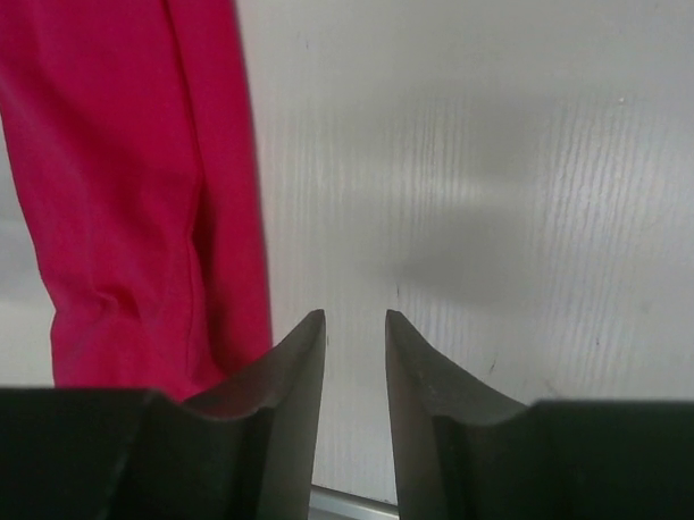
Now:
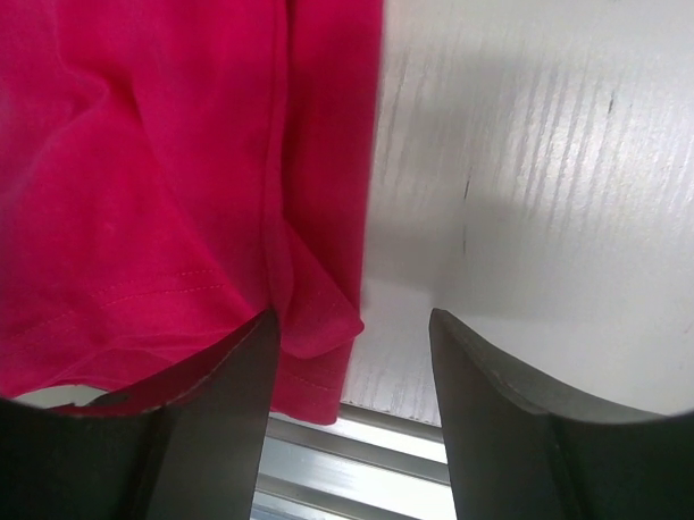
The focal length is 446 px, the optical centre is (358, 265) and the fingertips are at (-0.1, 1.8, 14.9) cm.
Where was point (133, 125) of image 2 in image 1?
[132, 320]
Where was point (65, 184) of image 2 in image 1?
[100, 354]
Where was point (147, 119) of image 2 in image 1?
[142, 316]
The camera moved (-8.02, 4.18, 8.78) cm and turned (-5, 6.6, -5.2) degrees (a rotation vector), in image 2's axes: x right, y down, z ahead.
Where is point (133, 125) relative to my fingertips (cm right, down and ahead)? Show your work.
Match in image 1: (132, 320)
Lens distortion: small
With the camera's turn undone = (132, 320) rotated by (5, -6.6, 5.2) degrees = (62, 259)
Parallax in y = 259 − 125 = 134 px
Pixels from centre = 259 − 265 = -6 px
Depth = (focal length × move down − pixels from centre × move ahead) ÷ parallax = (446 × 4.18 − (-6) × 8.78) ÷ 134 = (1864.28 − (-52.68)) ÷ 134 = 1916.96 ÷ 134 = 14.3 cm
Right of the camera = (x − centre x) × depth ÷ focal length = (133 − 358) × 14.3 ÷ 446 = -7.2 cm
Down from the camera = (y − centre y) × depth ÷ focal length = (125 − 265) × 14.3 ÷ 446 = -4.5 cm
Offset = (right, down, depth) − fingertips = (-7.2, -4.5, 14.3) − (-0.1, 1.8, 14.9) = (-7.1, -6.3, -0.6) cm
If I closed now, would that point be between the fingertips? no
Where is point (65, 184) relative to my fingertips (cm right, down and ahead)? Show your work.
Match in image 1: (100, 354)
Lens distortion: small
With the camera's turn undone = (100, 354) rotated by (5, -6.6, 5.2) degrees = (24, 292)
Parallax in y = 292 − 184 = 108 px
Pixels from centre = 292 − 265 = 27 px
Depth = (focal length × move down − pixels from centre × move ahead) ÷ parallax = (446 × 4.18 − 27 × 8.78) ÷ 108 = (1864.28 − 237.06) ÷ 108 = 1627.22 ÷ 108 = 15.1 cm
Right of the camera ≈ -10.1 cm
Down from the camera ≈ -2.8 cm
Offset = (right, down, depth) − fingertips = (-10.1, -2.8, 15.1) − (-0.1, 1.8, 14.9) = (-10.0, -4.6, 0.2) cm
If I closed now, would that point be between the fingertips? no
